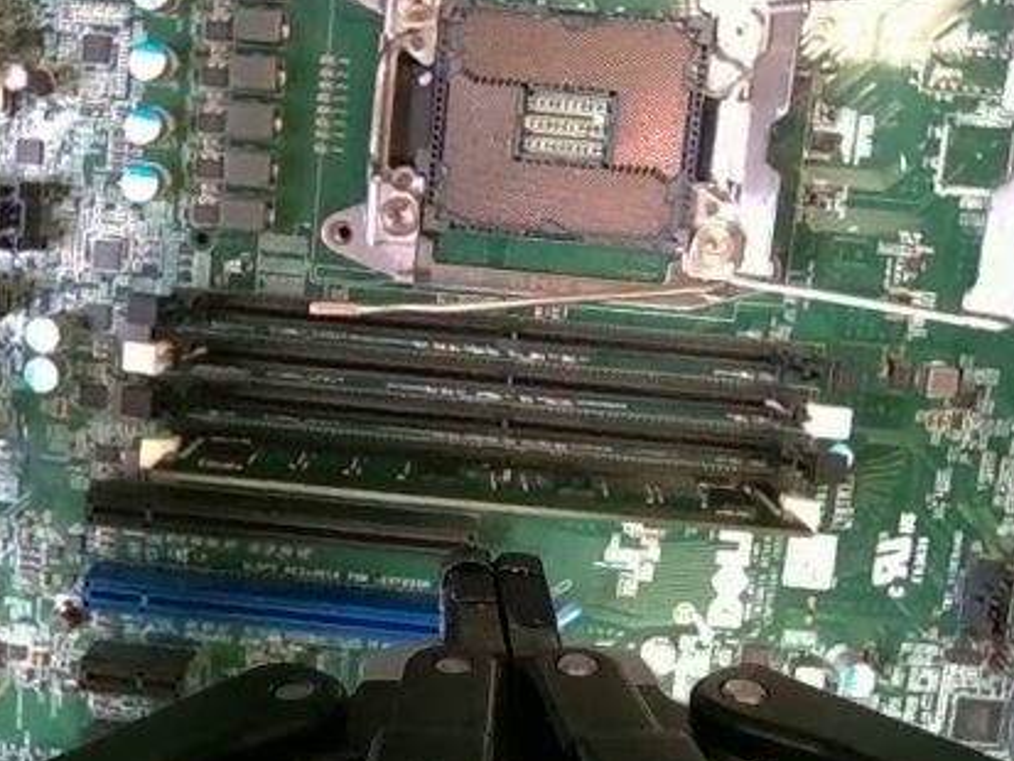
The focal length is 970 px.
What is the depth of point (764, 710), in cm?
9.7
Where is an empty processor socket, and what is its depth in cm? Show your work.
Location: (570, 141)
Edge pixels: (443, 113), (702, 135)
Span in pixels = √((702 − 443)² + (135 − 113)²) = 260 px
Physical span ≈ 5.7 cm
Distance from the camera = focal length × physical span ÷ span in pixels = 970 × 5.7 ÷ 260 = 21.3 cm
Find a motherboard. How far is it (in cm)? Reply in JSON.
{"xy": [917, 165], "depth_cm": 21.3}
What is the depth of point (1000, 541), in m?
0.223
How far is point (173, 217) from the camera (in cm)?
22.0
